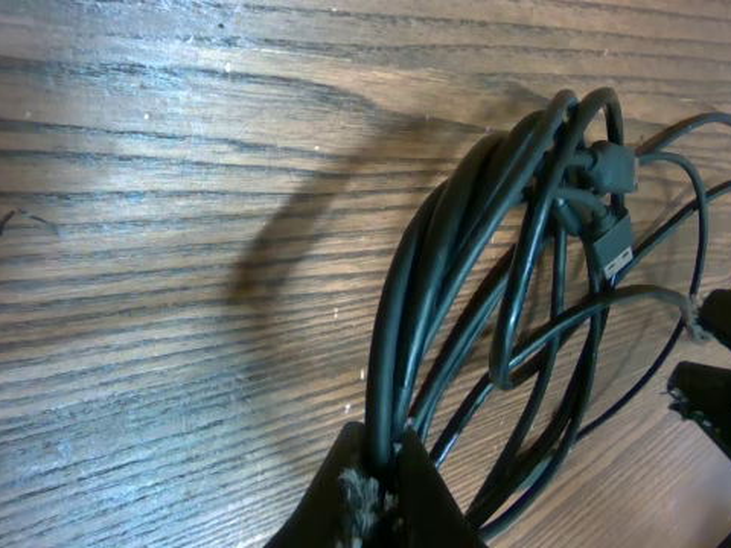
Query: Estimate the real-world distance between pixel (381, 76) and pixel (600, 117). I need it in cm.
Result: Straight line: 9.4 cm.
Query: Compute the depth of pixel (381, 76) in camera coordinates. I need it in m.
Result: 0.124 m from the camera.
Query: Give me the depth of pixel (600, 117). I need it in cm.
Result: 17.2 cm or so.
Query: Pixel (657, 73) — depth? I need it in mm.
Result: It's about 190 mm away.
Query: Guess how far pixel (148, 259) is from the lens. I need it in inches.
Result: Depth: 4.1 in.
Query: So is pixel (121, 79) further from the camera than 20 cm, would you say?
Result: no
